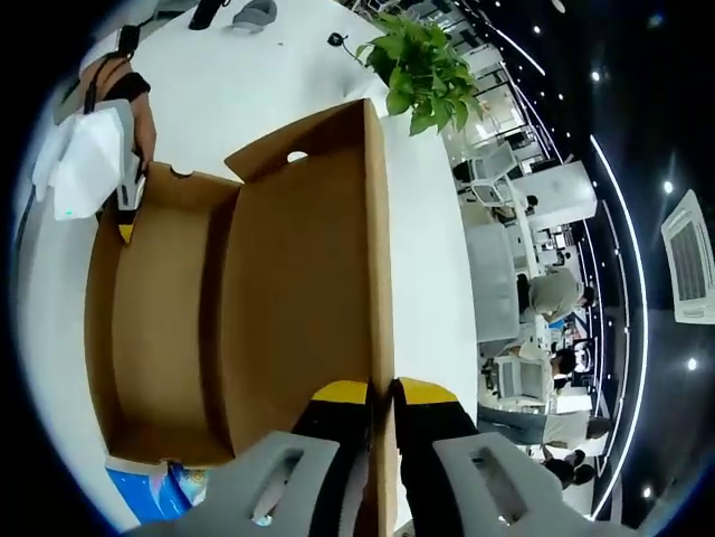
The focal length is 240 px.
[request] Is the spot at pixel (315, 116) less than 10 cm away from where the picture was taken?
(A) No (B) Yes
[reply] A
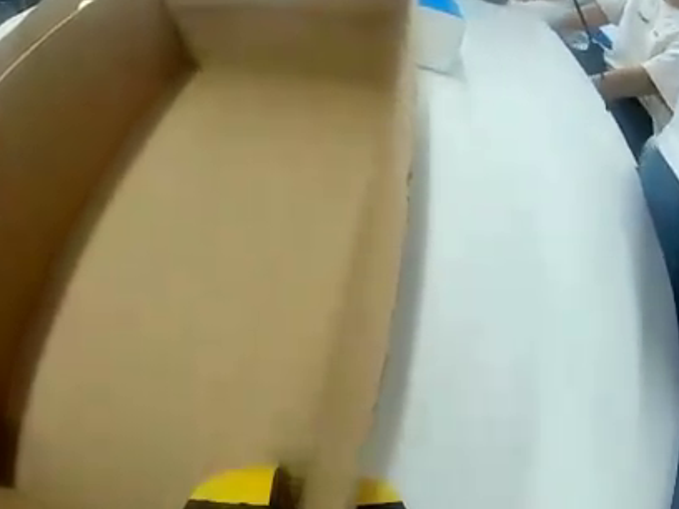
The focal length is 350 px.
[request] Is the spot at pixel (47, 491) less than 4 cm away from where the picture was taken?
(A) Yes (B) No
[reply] B
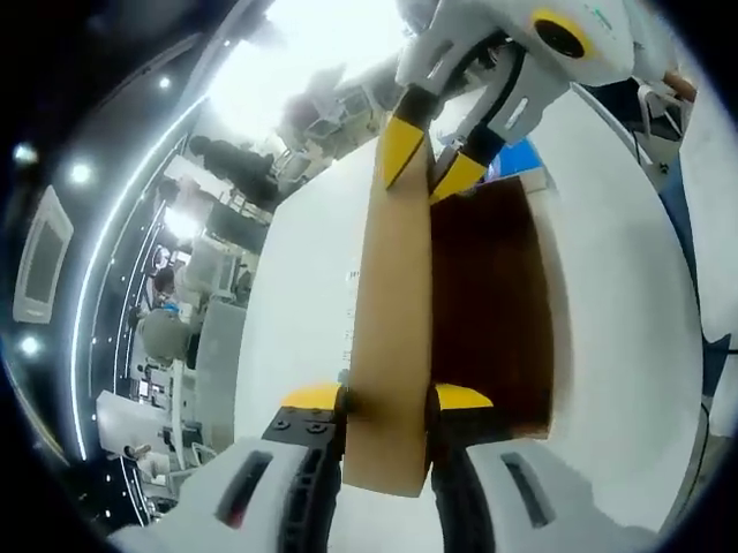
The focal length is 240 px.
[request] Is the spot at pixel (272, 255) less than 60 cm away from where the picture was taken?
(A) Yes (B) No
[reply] B
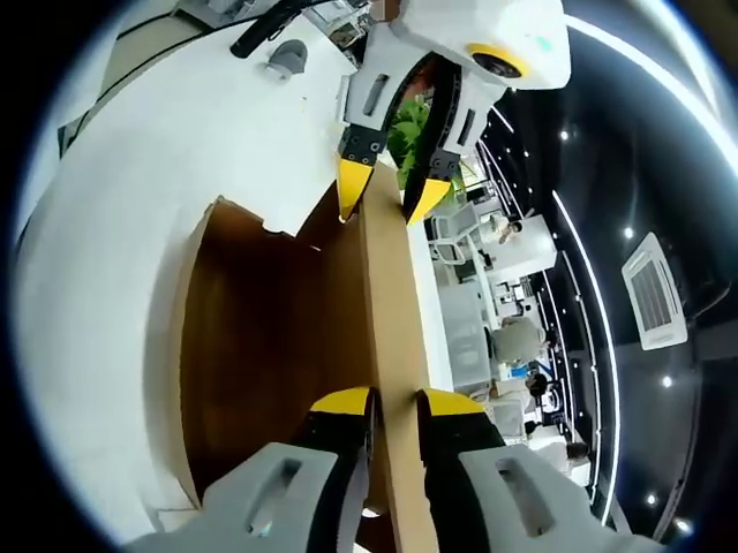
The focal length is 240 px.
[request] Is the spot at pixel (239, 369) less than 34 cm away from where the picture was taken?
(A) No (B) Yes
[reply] B
